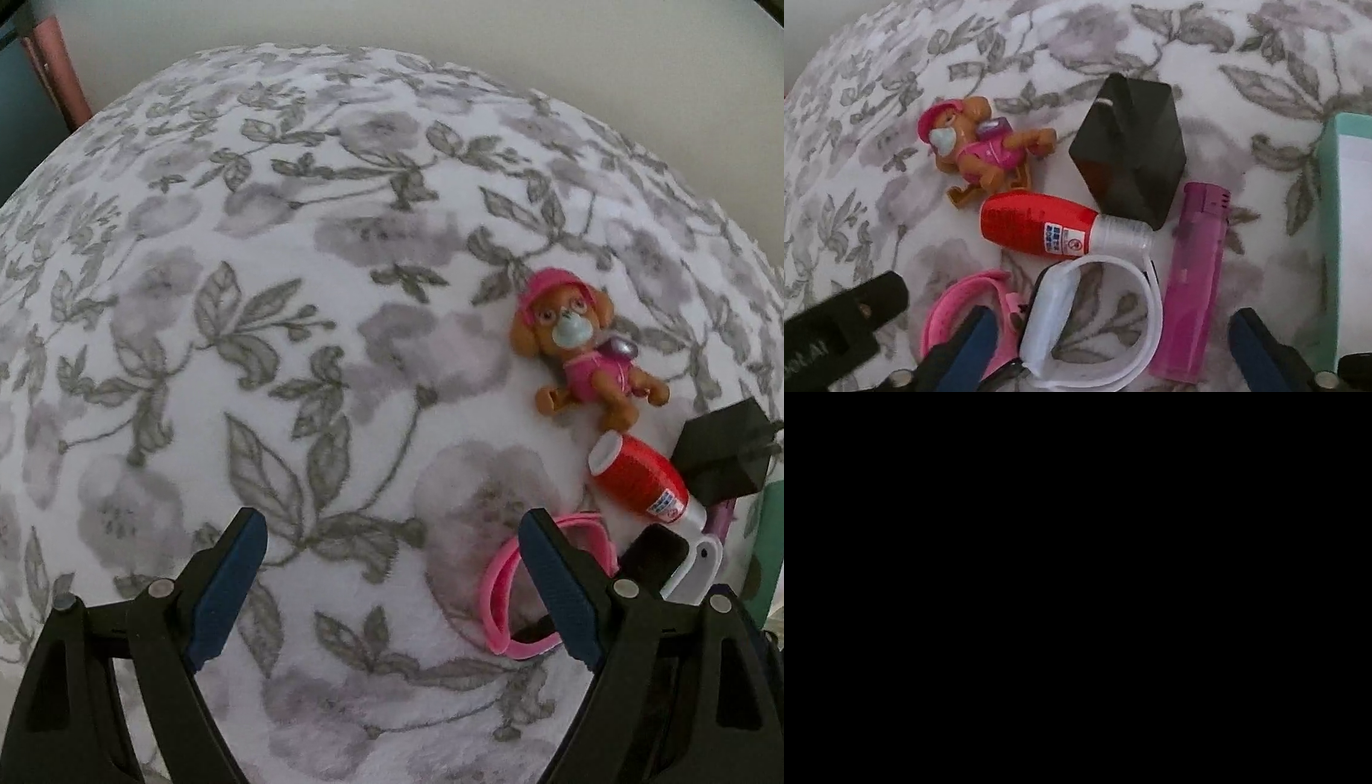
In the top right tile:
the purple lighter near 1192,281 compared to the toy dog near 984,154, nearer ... The purple lighter
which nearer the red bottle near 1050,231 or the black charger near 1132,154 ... The black charger
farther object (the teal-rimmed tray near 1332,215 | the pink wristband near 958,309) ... The pink wristband
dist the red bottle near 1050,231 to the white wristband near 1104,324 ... 4.4 centimeters
